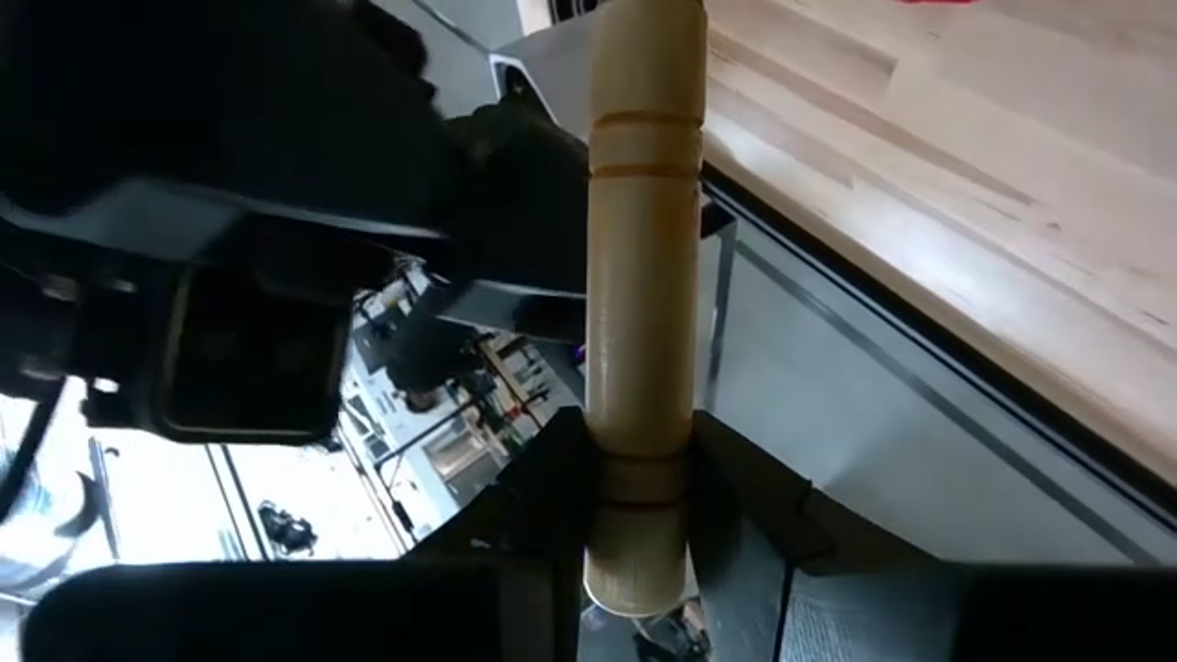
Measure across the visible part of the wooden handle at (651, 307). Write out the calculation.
Physical size ≈ 1.5 cm
Opposite edges: (590, 305), (695, 309)
Apparent size = √((695 - 590)² + (309 - 305)²) = 105 px
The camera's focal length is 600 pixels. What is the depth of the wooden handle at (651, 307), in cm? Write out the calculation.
Depth = focal length · physical size / apparent size = 600 · 1.5 / 105 = 8.6 cm
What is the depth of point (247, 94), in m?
0.092
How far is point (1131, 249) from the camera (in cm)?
32.7
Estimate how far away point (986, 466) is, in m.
1.785
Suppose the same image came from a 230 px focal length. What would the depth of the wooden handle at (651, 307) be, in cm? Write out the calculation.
Depth = focal length · physical size / apparent size = 230 · 1.5 / 105 = 3.3 cm
